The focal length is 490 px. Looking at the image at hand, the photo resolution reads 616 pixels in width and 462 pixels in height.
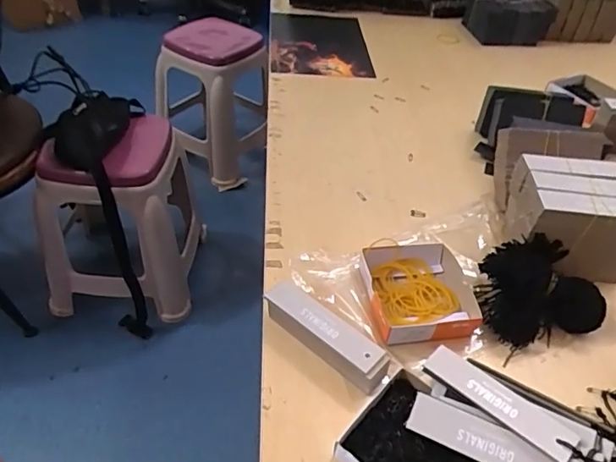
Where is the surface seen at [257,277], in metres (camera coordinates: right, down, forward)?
(-0.151, 0.138, 1.476)

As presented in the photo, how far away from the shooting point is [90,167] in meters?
1.200

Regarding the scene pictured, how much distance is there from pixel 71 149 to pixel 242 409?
771mm

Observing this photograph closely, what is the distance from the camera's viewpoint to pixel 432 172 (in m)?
0.738

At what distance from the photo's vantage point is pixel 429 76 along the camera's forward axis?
107.8 cm

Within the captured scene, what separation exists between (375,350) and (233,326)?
3.182 ft

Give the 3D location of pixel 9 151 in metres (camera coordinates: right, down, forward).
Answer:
(-0.798, -0.214, 1.317)

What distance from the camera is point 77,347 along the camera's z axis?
1.350 m

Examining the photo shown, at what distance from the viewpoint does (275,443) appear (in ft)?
1.362

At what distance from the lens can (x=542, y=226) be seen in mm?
517

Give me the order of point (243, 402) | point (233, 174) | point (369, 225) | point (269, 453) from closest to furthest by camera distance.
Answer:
point (269, 453) → point (369, 225) → point (243, 402) → point (233, 174)

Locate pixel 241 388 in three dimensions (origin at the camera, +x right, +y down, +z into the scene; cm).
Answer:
(-16.5, 39.3, 122.6)

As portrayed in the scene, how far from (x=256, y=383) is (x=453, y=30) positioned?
0.944 metres

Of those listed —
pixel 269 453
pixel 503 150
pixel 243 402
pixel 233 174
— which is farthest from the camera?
pixel 233 174

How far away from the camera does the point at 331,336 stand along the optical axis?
0.460 meters

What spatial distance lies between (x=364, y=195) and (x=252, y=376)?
729 mm

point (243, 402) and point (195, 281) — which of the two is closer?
point (243, 402)

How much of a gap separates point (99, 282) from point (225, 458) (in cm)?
57.5

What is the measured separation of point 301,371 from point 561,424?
8.72 inches

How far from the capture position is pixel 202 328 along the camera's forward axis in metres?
1.388

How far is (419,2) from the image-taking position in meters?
1.141

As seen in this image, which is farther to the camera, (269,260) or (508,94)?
(508,94)

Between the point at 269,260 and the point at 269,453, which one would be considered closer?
the point at 269,453
